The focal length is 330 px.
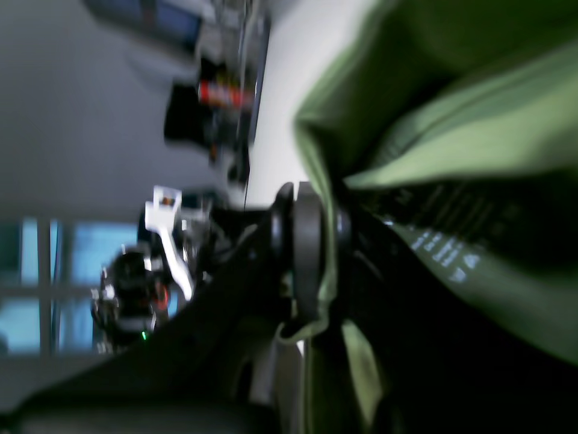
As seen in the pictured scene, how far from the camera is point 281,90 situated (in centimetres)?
64.2

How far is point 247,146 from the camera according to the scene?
32.48 inches

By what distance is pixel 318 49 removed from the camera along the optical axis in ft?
1.618

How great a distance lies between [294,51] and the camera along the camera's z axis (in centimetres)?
60.3
